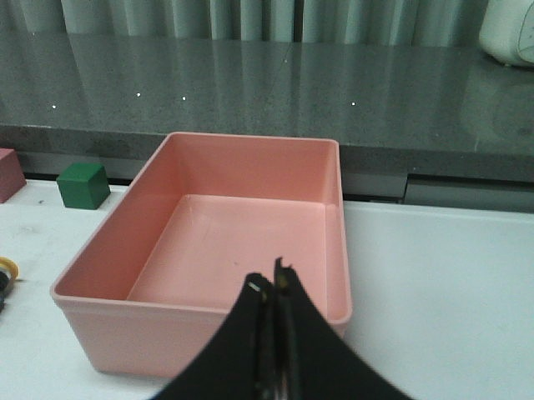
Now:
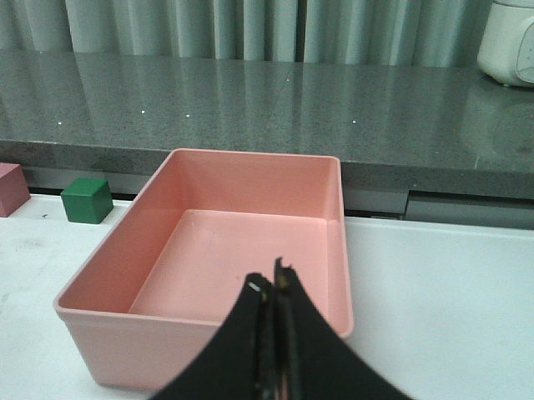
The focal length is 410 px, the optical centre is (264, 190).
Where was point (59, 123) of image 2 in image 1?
[54, 107]
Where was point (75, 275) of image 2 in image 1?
[72, 263]
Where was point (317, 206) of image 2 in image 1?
[316, 190]
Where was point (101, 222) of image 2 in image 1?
[98, 207]
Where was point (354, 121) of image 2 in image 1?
[353, 103]
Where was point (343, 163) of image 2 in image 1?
[342, 146]
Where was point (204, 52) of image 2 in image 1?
[200, 32]
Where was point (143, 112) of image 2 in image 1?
[138, 94]
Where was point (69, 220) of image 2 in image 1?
[65, 206]
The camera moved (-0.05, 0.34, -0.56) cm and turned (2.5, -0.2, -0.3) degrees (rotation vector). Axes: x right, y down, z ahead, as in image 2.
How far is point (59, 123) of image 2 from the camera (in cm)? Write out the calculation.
Match in image 1: (54, 107)
Lens distortion: small
With the camera's turn undone = (54, 107) rotated by (-2.5, 0.2, 0.3) degrees = (58, 125)
Disparity in y = 125 − 123 = 2 px, too small to triangulate
Depth by eye ≈ 69.7 cm
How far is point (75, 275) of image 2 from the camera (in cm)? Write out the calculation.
Match in image 1: (72, 263)
Lens distortion: small
With the camera's turn undone = (72, 263) rotated by (-2.5, 0.2, 0.3) degrees = (72, 280)
Disparity in y = 280 − 275 = 5 px, too small to triangulate
Depth by eye ≈ 35.8 cm
